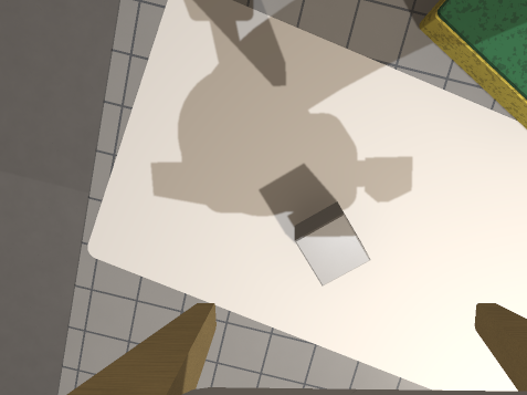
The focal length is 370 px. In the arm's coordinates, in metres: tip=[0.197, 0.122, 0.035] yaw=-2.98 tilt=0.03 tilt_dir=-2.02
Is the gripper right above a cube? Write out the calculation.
Cube: pixel (329, 243)
Spot straight below the gripper: (326, 246)
Error right in the image ≈ 0.002 m
Error up in the image ≈ 0.002 m
Image right, in the arm's axes = (cos(yaw), sin(yaw)) = (cos(-2.98), sin(-2.98)) = (-0.987, -0.161)
Image up, in the arm's axes = (-sin(yaw), cos(yaw)) = (0.161, -0.987)
Move = error right × image right + error up × image up = 0.002 × (-0.987, -0.161) + 0.002 × (0.161, -0.987) = (-0.002, -0.002) m
New position = tip + move = (0.197, 0.122) + (-0.002, -0.002) = (0.195, 0.120) m
Distance to move = √((-0.002)² + (-0.002)²) = 0.003 m
Lined up (within 0.02 m)? 0.003 < 0.02, so yes
